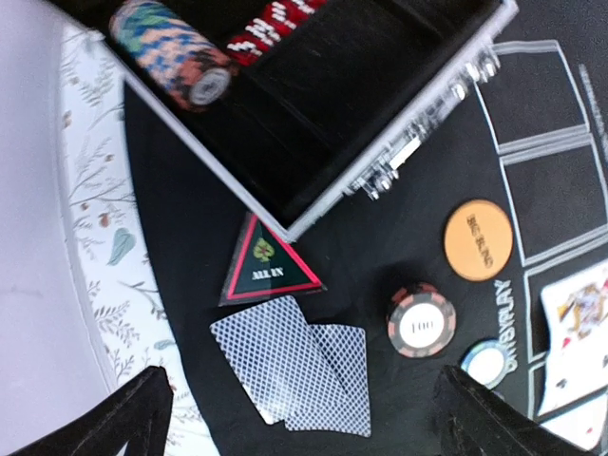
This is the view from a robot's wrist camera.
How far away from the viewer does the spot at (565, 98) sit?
roughly 17.2 centimeters
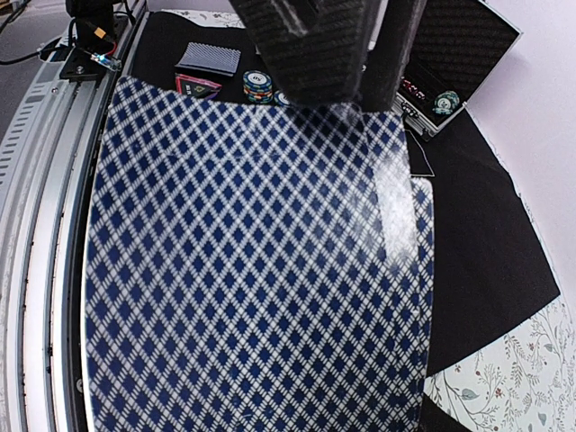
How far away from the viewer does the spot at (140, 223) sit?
roughly 4.9 centimeters
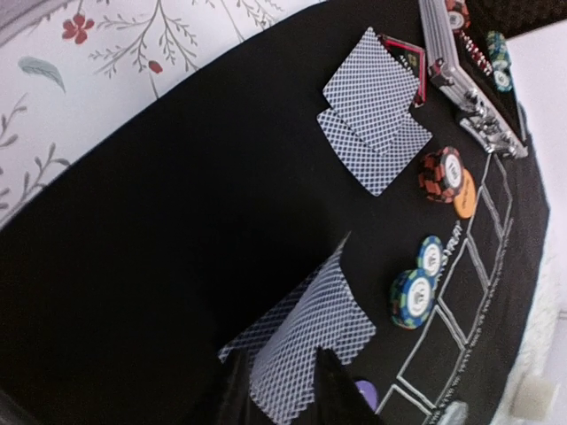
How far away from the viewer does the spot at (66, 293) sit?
roughly 10.2 centimeters
